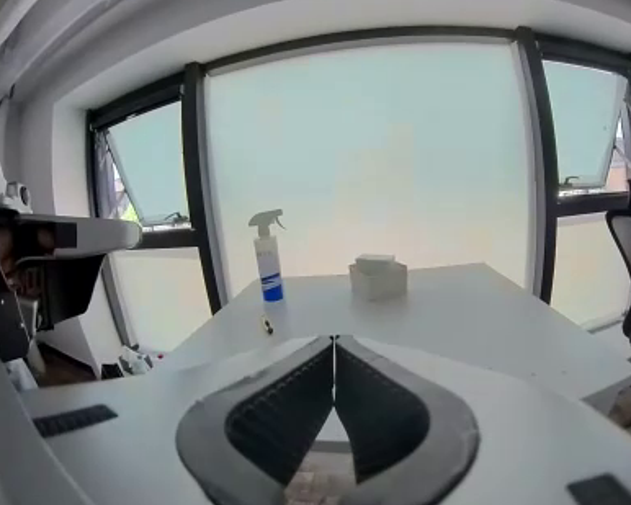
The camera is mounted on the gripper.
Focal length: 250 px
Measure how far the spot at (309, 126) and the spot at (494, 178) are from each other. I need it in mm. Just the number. 895
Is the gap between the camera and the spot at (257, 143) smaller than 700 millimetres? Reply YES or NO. NO
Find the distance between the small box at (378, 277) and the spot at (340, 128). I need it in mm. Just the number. 760
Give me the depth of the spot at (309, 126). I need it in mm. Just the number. 1056
